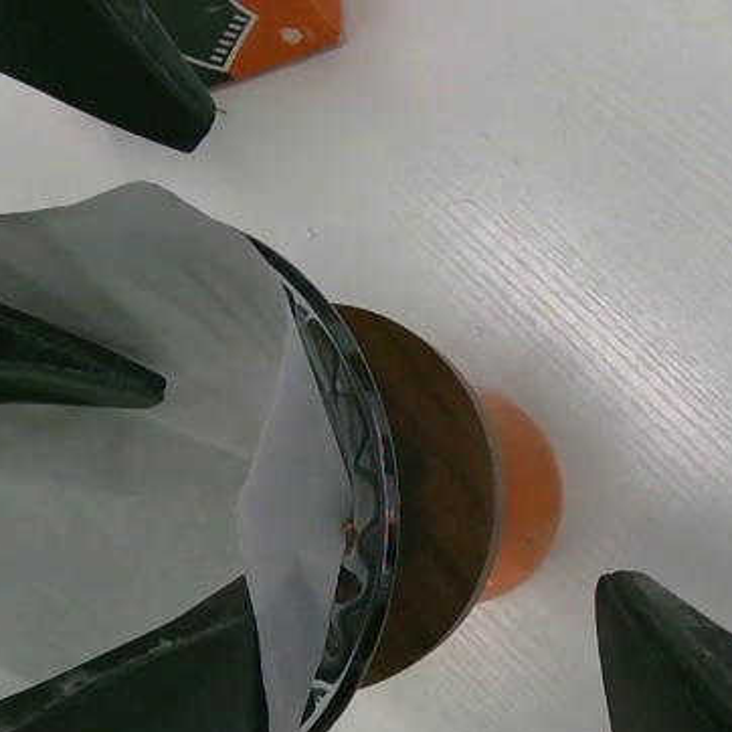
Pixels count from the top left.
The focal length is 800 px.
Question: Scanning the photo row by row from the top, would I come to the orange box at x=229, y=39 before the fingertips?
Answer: Yes

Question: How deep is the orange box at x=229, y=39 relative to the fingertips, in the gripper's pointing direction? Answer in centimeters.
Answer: 28.6 centimeters

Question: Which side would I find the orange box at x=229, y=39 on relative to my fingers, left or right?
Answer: Left

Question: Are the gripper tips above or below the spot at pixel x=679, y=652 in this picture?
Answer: Above

